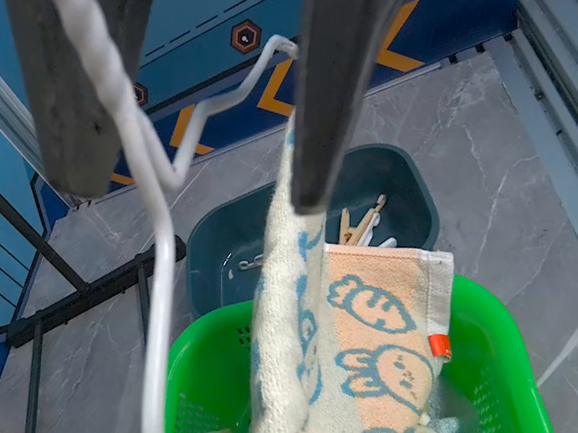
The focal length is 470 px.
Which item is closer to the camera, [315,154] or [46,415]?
[315,154]

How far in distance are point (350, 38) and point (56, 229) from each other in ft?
2.824

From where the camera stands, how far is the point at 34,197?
0.808 metres

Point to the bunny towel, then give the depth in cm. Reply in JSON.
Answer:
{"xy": [376, 372], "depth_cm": 29.2}

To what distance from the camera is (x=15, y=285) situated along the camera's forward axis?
2.288 feet

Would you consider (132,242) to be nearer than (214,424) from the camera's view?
No

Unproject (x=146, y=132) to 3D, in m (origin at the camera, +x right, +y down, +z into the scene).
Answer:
(-0.024, -0.013, 0.078)

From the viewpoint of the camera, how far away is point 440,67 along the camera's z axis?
72.6 centimetres

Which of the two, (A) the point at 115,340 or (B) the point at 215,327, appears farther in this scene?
(A) the point at 115,340

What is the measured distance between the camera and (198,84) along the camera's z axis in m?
0.777

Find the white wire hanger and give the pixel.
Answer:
[161, 306]

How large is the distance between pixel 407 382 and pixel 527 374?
6.9 cm

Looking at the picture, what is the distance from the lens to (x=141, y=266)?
62.9 cm

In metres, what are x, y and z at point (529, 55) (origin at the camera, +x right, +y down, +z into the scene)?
(0.262, -0.169, 0.676)

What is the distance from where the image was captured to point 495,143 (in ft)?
1.921

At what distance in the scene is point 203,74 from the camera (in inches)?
30.28

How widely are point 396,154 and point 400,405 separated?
28.9cm

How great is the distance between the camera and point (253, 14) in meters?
0.717

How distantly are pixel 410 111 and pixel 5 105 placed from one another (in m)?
0.631
